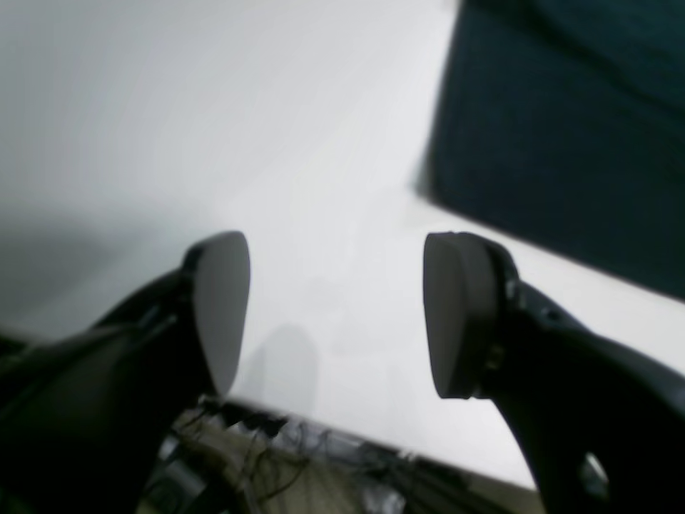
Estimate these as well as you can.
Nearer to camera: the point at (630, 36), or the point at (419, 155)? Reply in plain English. The point at (419, 155), I think.
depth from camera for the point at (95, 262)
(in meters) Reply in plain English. About 0.164 m.
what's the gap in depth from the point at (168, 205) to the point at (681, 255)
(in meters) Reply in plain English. I'd say 0.051 m.
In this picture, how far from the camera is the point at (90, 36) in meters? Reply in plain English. The depth is 0.196 m.
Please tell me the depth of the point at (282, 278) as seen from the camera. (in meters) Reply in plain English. It's 0.177 m away.
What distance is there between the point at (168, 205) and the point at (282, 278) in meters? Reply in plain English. Estimated: 0.062 m.
